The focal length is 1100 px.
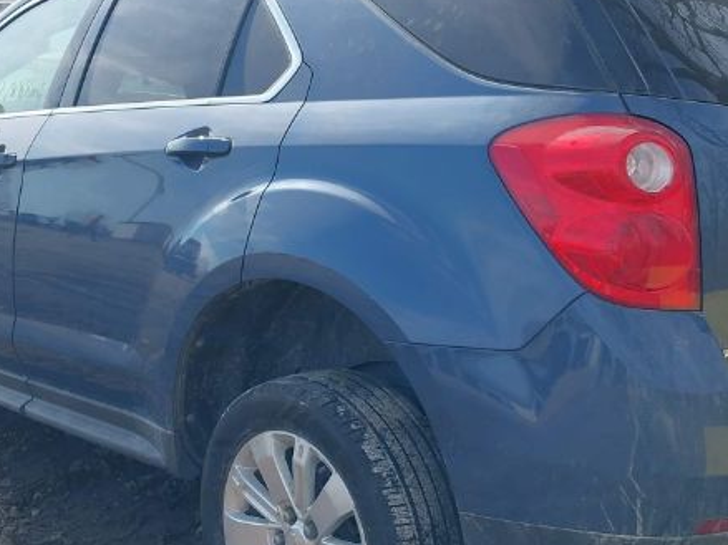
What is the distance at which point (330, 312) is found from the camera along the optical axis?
110 inches

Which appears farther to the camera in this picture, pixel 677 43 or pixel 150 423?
pixel 150 423

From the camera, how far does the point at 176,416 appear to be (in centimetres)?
295

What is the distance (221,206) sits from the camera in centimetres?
276

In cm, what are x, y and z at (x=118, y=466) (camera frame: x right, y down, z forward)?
(-89, 71, 403)

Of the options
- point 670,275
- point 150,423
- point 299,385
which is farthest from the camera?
point 150,423

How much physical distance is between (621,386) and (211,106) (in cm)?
141

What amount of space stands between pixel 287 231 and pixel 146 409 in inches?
31.6

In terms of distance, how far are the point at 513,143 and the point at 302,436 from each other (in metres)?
0.81

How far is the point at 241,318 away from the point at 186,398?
0.27m

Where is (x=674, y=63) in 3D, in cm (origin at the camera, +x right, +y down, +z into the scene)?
(66, -44, 232)

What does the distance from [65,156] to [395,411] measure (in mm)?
1499

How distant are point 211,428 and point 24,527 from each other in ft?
3.14

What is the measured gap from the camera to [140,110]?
317 cm

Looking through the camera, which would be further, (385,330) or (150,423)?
(150,423)

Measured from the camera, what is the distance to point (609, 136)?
2.16m

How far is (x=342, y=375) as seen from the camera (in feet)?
8.41

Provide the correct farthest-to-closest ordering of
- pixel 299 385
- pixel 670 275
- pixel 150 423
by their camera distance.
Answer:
pixel 150 423 > pixel 299 385 > pixel 670 275

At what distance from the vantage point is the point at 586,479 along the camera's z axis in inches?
83.0

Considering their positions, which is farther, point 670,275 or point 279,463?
point 279,463

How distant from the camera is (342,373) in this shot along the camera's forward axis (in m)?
2.58

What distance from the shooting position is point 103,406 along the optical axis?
322cm

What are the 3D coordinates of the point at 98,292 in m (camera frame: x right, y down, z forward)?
(-0.75, 0.06, 3.15)
